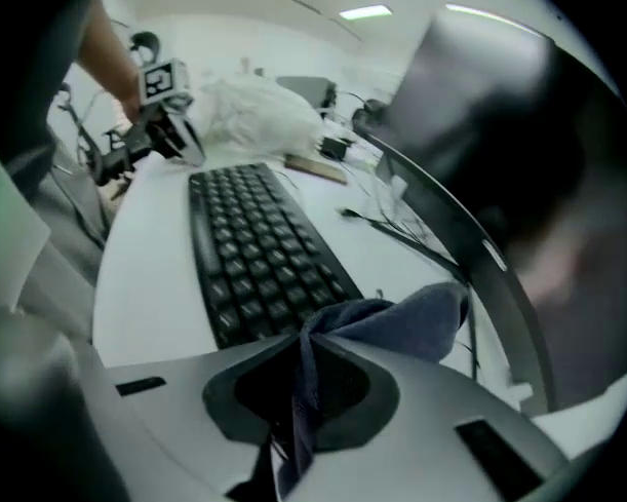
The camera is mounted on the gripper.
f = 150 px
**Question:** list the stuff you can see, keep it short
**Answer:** keyboard, dark cloth, cables, screen, plastic bag, another gripper, person's arm

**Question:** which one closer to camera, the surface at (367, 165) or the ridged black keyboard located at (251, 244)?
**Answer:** the ridged black keyboard located at (251, 244)

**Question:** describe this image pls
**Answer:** A wrist camera view of a white desk with a black keyboard, a dark cloth near the gripper, cables, a screen on the right, and a person's arm by another gripper device on the left.

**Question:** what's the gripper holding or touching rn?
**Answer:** It has a dark blue-grey cloth at its tip.

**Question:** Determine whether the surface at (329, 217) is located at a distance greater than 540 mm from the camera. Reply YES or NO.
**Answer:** NO

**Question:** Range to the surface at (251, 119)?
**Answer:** 243 mm

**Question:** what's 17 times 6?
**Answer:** 102

